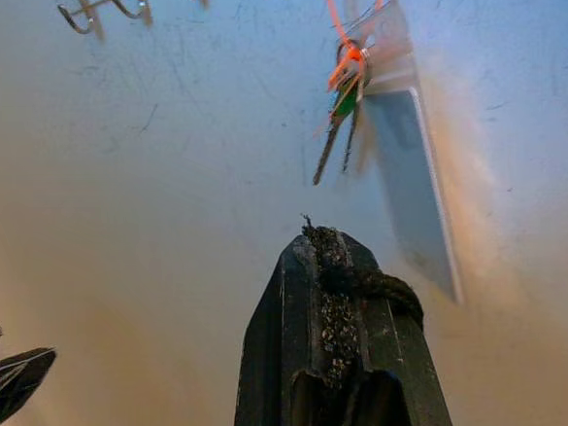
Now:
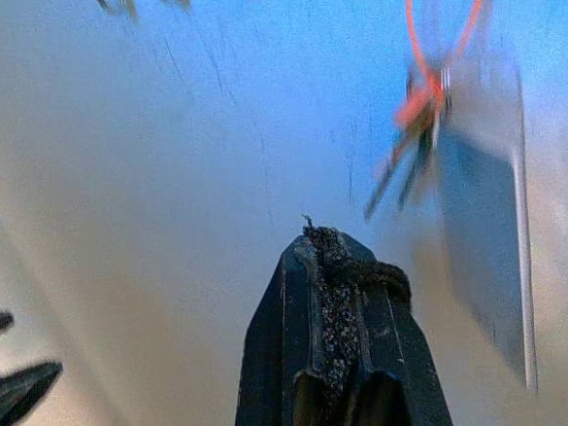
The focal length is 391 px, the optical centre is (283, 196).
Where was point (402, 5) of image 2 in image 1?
out of view
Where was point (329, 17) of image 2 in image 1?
[271, 17]
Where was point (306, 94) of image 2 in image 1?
[257, 89]
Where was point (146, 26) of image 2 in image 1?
[112, 44]
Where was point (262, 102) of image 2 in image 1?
[220, 101]
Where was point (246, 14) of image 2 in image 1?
[200, 22]
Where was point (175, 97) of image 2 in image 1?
[141, 107]
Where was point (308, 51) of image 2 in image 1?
[256, 49]
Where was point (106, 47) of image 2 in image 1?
[76, 67]
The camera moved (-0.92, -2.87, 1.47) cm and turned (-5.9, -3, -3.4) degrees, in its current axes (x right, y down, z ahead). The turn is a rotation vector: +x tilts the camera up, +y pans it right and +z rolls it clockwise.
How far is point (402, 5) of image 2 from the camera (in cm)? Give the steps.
Match in image 1: out of view, so can't triangulate
Depth by eye ≈ 13.3 cm
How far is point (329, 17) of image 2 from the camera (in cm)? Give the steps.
Match in image 1: (271, 17)
Lens distortion: small
Corrected for the turn = (271, 17) rotated by (5.9, 3, 3.4) degrees = (304, -34)
Disparity in y = -34 − 17 = -51 px
Pixels from centre = -34 − 196 = -230 px
Depth = (focal length × move down − pixels from centre × move ahead) ÷ disparity = (391 × (-2.87) − (-230) × 1.47) ÷ (-51) = (-1122.17 − (-338.1)) ÷ (-51) = -784.07 ÷ (-51) = 15.4 cm
